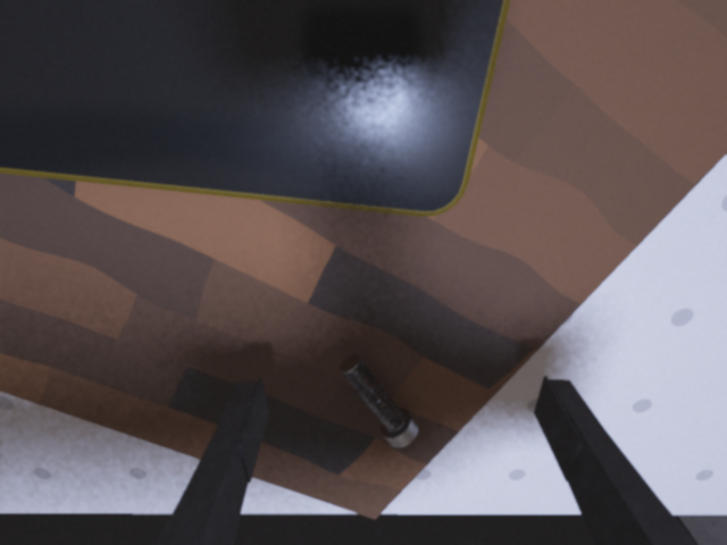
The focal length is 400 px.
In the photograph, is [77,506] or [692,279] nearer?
[692,279]

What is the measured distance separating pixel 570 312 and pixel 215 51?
12.3 cm

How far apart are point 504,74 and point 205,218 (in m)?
0.087

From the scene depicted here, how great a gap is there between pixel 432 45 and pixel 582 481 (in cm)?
10.7

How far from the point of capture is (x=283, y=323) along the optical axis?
0.421ft

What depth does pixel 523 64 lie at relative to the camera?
9.5 centimetres

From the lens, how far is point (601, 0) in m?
0.089

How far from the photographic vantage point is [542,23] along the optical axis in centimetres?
9.1

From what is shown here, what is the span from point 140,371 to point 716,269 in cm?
19.0

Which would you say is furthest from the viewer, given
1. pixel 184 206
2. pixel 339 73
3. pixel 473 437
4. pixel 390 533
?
pixel 390 533

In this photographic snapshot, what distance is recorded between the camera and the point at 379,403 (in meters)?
0.132

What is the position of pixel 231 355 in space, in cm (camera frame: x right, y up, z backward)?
(-4.5, -2.8, -13.5)

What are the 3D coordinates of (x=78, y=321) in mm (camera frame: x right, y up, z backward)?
(-92, -16, -128)

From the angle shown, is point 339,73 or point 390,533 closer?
point 339,73

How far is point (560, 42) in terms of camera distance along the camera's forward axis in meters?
0.093

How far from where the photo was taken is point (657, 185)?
0.355 feet

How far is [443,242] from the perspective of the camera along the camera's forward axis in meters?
0.116
